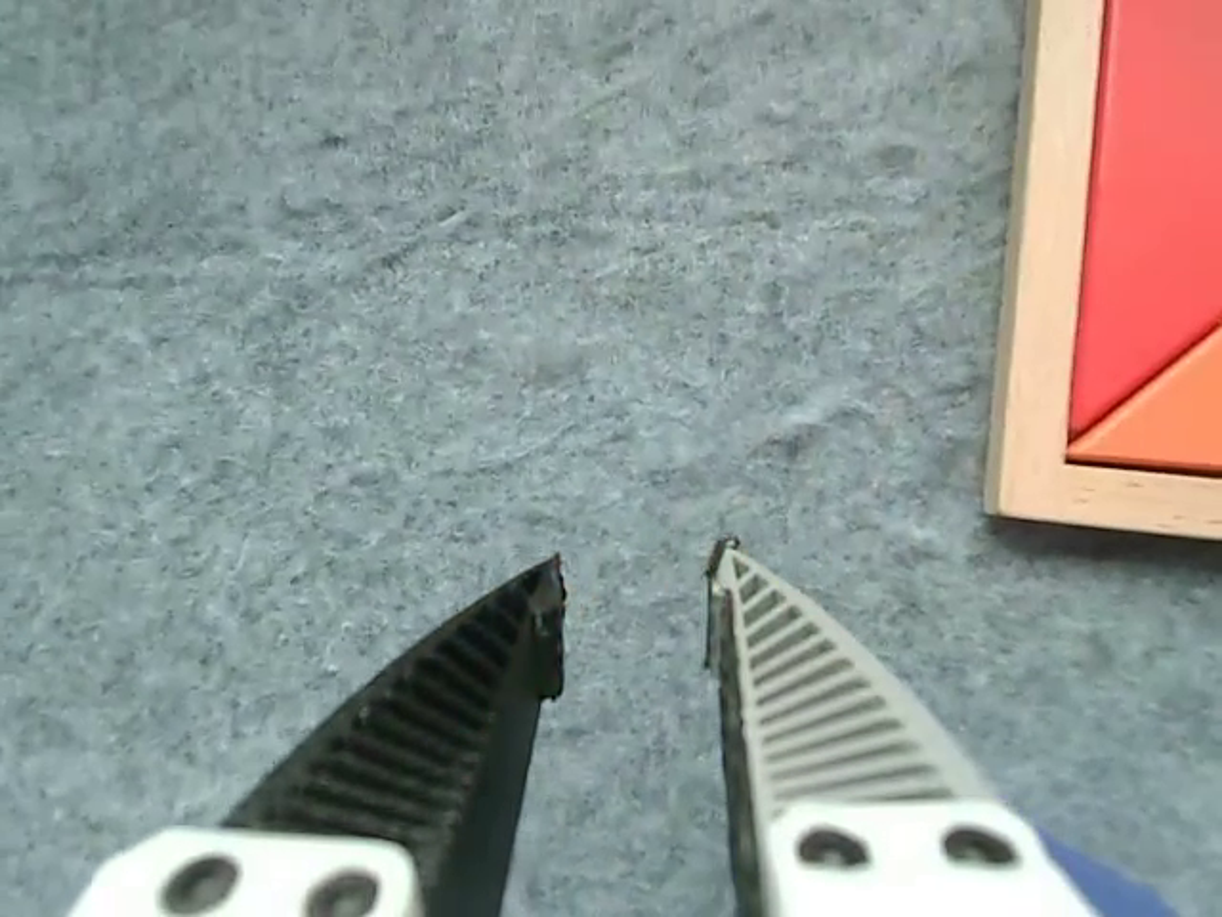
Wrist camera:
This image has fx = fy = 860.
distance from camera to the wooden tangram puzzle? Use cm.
approx. 13.9 centimetres
